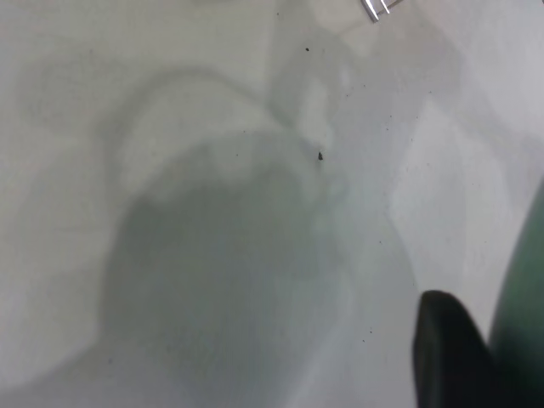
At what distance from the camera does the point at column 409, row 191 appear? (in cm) 35.2 cm, roughly.
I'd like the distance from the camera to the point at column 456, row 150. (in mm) Around 413 mm.
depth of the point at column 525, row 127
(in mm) Estimated at 524 mm.
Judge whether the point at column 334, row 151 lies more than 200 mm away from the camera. Yep.
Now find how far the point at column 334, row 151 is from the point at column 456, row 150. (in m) 0.153 m
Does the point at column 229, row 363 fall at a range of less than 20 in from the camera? Yep.
